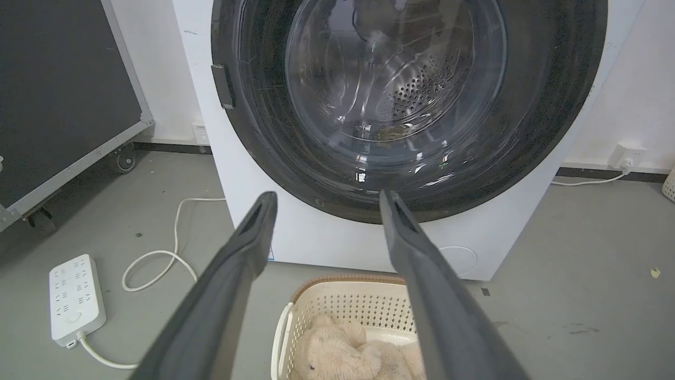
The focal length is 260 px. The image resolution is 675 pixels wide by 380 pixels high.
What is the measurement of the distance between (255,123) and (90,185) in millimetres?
1028

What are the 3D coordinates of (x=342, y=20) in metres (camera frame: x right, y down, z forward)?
(0.012, -0.231, 0.362)

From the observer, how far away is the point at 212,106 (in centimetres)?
41.9

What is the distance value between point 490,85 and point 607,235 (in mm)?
785

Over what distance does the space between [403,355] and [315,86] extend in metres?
0.471

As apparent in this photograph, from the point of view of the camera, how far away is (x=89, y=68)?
0.801 m

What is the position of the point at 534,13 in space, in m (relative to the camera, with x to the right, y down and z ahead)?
(0.231, -0.195, 0.281)

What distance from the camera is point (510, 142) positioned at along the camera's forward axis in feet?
1.165

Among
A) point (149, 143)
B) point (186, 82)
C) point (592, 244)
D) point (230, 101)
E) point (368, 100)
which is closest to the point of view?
point (230, 101)

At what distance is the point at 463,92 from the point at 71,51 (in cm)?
108.7

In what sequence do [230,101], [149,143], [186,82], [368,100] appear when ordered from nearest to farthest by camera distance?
1. [230,101]
2. [368,100]
3. [186,82]
4. [149,143]

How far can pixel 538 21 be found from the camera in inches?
11.20

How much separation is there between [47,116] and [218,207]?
535mm

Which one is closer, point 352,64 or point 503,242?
point 352,64

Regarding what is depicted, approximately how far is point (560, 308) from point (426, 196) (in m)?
0.491

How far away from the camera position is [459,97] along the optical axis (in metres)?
0.405

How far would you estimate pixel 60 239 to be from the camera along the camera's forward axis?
2.495ft

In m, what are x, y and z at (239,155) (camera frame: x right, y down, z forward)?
(-0.174, -0.050, 0.471)

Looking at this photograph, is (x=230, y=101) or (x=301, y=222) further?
(x=301, y=222)

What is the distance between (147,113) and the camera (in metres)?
1.059

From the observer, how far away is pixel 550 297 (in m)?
0.599

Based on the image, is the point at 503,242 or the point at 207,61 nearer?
the point at 207,61

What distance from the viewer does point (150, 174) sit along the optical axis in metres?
1.039
